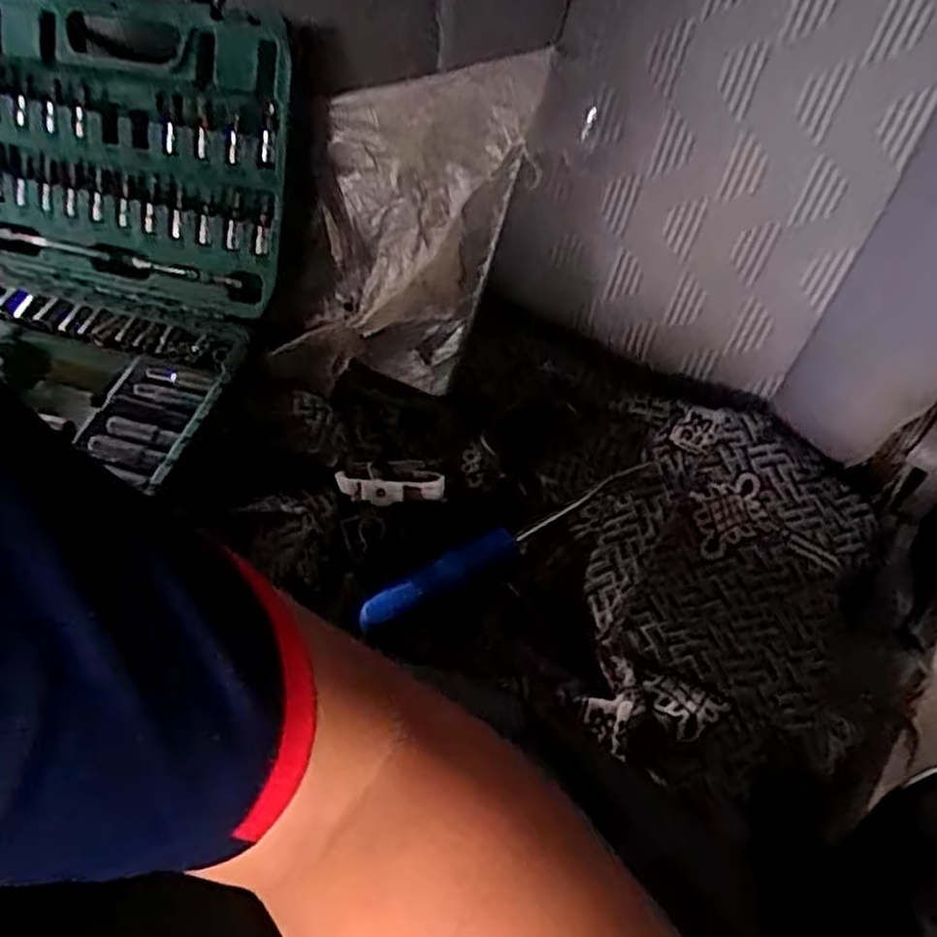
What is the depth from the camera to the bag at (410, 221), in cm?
51.0
